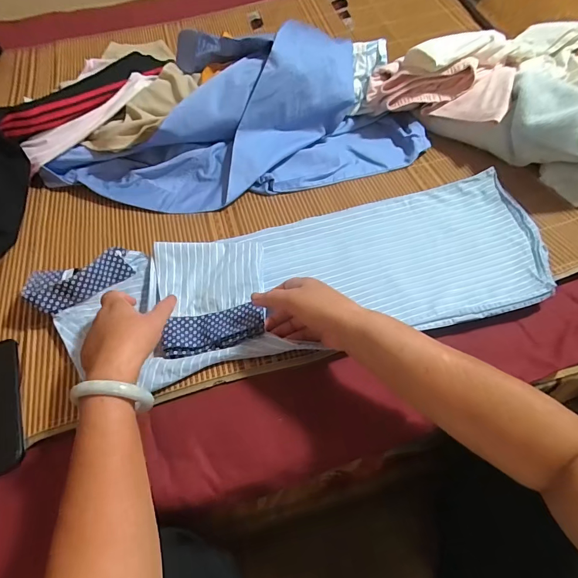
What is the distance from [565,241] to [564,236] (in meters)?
0.01

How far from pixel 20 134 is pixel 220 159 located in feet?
1.09

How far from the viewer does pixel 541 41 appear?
0.77m

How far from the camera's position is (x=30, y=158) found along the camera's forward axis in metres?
0.63

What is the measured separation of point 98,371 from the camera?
0.36 metres

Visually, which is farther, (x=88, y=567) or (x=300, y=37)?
(x=300, y=37)

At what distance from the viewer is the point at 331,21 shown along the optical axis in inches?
38.69

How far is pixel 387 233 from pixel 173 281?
31.9 centimetres

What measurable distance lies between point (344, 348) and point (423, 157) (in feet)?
1.51

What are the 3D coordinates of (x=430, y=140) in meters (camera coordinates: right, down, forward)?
(0.261, -0.274, 0.705)

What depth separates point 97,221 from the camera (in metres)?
0.62

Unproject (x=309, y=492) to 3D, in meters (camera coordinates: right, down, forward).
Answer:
(0.027, 0.277, 0.520)

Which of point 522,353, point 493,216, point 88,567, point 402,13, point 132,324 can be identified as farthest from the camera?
point 402,13

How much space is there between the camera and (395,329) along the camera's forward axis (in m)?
0.38

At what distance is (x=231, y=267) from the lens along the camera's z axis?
531 mm

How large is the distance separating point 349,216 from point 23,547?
56.6 centimetres

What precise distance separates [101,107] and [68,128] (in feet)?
0.23

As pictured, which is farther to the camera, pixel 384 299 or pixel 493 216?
pixel 493 216

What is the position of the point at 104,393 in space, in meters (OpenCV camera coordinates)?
(-0.167, 0.095, 0.345)

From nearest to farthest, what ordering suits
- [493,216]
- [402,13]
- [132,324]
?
[132,324], [493,216], [402,13]

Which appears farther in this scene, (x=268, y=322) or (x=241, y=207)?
(x=241, y=207)

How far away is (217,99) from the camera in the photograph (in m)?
0.62

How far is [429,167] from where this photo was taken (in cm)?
67.7
